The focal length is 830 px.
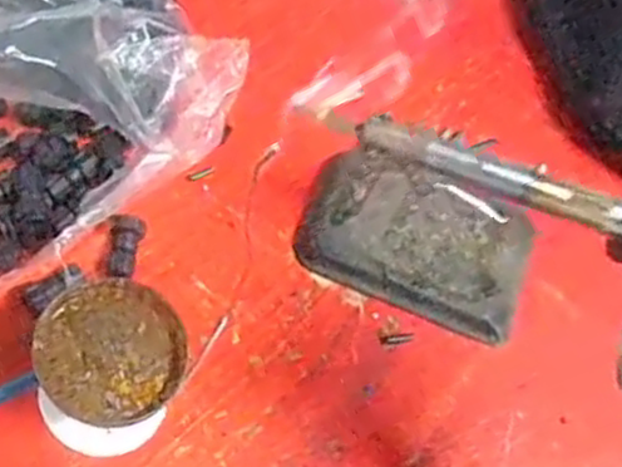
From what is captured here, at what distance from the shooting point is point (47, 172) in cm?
44.0

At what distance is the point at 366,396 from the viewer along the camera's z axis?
43.9 centimetres

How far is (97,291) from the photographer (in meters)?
0.36

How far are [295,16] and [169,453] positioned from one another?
0.30 m

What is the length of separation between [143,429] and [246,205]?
0.14 meters

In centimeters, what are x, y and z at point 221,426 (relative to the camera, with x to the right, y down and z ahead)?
(-4.7, 9.7, 41.4)

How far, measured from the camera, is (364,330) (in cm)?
45.8

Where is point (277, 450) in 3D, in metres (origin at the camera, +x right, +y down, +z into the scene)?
(-0.019, 0.109, 0.417)

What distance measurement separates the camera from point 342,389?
1.436ft

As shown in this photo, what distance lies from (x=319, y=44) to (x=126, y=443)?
28.3cm

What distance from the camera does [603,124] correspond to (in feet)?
1.82

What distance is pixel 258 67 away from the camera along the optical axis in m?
0.53

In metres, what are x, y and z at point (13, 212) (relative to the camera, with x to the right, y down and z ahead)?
(-0.157, -0.011, 0.415)

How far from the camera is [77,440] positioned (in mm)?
389

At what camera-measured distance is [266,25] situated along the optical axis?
1.803 ft
